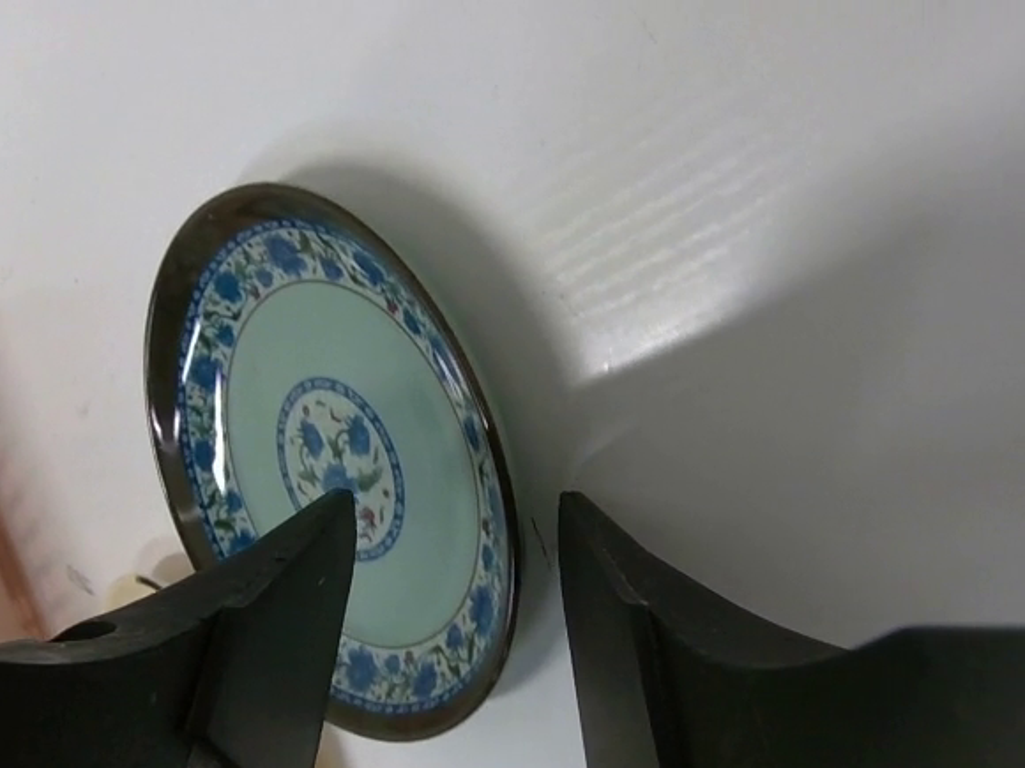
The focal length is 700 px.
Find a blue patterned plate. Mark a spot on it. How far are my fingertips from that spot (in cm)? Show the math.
Where the fingertips would meet: at (454, 508), depth ≈ 14.9 cm
Blue patterned plate: at (308, 371), depth ≈ 19.2 cm
Ahead = object depth − fingertip depth = 19.2 − 14.9 = 4.3 cm
Right of the fingertips ≈ -4.2 cm
Down from the fingertips ≈ -3.2 cm
Straight-line distance = √(ahead² + right² + down²) = √(4.3² + (-4.2)² + (-3.2)²) = 6.8 cm
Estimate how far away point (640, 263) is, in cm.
12.7
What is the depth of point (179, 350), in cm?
21.7
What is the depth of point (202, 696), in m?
0.07
